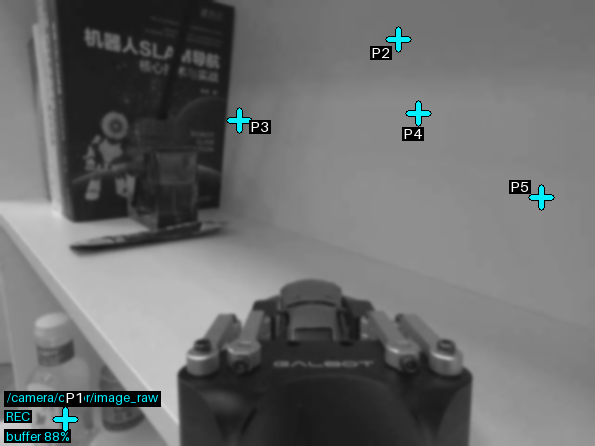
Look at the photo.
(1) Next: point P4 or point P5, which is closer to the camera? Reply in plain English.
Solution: Point P5 is nearer.
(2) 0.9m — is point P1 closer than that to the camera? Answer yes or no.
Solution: yes
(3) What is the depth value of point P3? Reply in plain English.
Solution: Roughly 0.468m.
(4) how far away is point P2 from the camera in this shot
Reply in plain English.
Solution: Close to 0.302m.
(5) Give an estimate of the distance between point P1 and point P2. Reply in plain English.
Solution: Approximately 0.593m.
